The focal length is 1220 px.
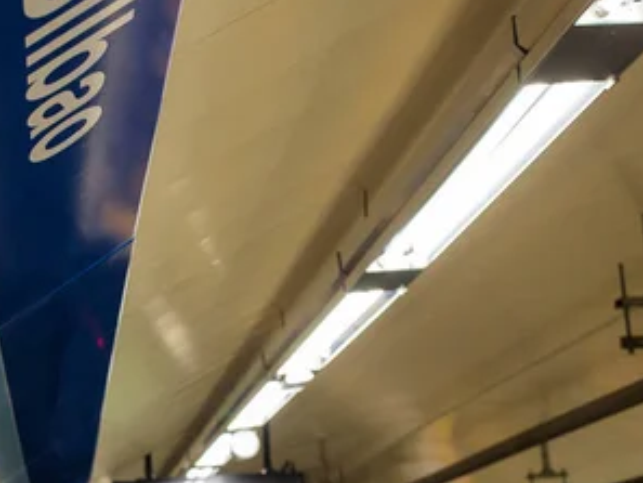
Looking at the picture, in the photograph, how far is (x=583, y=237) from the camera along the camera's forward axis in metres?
6.61

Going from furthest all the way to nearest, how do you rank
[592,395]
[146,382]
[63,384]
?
[592,395], [146,382], [63,384]

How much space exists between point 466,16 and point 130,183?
4.53ft

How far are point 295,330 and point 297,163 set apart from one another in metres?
1.72

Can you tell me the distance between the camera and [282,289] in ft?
20.9

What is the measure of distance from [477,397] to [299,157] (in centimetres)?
607

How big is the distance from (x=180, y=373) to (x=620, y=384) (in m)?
3.93

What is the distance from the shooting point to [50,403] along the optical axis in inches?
216

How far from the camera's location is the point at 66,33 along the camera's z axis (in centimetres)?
195

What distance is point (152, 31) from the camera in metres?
2.12

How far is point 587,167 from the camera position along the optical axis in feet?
18.5

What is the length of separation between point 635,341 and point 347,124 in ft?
8.81

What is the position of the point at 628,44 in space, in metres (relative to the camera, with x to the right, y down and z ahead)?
(0.79, -0.51, 3.21)

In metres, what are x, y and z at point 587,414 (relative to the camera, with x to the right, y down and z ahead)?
(1.63, 1.06, 7.59)

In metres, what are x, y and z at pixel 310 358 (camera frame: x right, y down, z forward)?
(-0.06, 0.62, 6.48)

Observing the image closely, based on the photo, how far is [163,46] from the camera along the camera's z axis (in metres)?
2.21

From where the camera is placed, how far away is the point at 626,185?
594 centimetres

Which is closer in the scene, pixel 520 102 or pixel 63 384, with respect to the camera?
pixel 520 102

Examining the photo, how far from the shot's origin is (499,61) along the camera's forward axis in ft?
11.8

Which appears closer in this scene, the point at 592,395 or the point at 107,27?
the point at 107,27

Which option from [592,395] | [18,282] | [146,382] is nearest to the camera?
[18,282]

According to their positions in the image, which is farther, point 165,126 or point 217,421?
point 217,421

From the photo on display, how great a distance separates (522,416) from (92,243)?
322 inches
